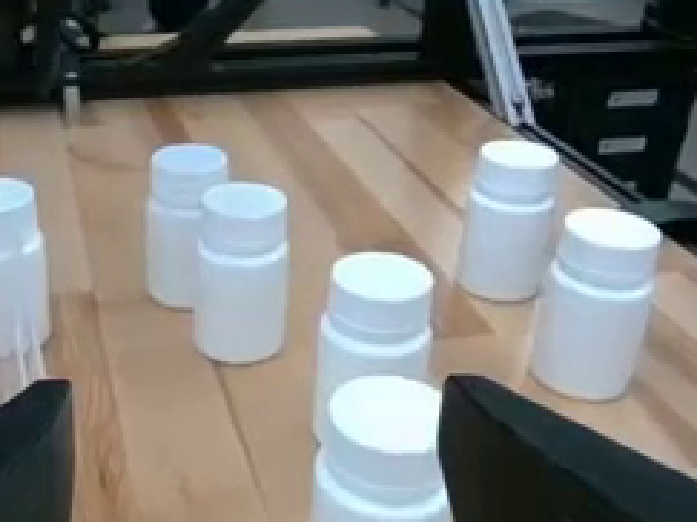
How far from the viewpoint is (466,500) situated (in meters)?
0.100

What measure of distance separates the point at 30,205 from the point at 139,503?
132mm

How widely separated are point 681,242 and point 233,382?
11.24 inches

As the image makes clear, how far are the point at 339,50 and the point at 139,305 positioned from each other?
16.97 inches

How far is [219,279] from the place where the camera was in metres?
0.381

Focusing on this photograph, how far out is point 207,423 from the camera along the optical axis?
36.1 centimetres

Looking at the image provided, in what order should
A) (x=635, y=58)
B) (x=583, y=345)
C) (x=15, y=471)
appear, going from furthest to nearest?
(x=635, y=58)
(x=583, y=345)
(x=15, y=471)

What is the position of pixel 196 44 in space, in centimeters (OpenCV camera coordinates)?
(-12.2, -17.2, 72.8)

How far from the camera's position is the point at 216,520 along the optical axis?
1.033 feet

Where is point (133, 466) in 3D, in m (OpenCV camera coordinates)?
(-0.079, 0.075, 0.333)

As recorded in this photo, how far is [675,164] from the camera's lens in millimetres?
897

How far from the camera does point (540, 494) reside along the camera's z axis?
3.33 inches

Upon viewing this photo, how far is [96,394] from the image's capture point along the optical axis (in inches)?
14.57

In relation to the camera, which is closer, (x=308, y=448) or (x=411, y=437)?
(x=411, y=437)

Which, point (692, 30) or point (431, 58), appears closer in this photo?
point (431, 58)

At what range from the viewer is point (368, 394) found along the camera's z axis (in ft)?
0.884

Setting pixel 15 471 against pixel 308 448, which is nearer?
pixel 15 471

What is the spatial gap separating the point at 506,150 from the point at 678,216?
149mm

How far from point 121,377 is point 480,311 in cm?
17.5

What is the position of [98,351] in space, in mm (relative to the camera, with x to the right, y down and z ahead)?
(-110, 40, 398)

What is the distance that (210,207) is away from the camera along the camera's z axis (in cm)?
37.4

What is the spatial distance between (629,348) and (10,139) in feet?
1.398

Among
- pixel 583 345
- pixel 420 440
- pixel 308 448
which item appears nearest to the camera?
pixel 420 440
